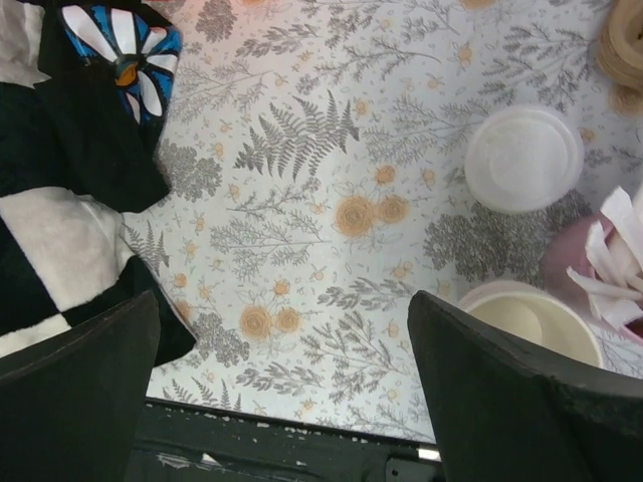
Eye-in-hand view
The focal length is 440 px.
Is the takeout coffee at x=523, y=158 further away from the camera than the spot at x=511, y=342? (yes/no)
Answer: yes
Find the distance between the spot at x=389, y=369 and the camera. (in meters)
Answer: Close to 0.469 m.
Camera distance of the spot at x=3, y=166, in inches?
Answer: It's about 18.6 in away.
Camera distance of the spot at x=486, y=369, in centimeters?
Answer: 9.3 cm from the camera.
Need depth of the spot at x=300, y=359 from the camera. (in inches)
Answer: 19.6 in or so.
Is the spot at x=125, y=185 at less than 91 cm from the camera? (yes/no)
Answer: yes
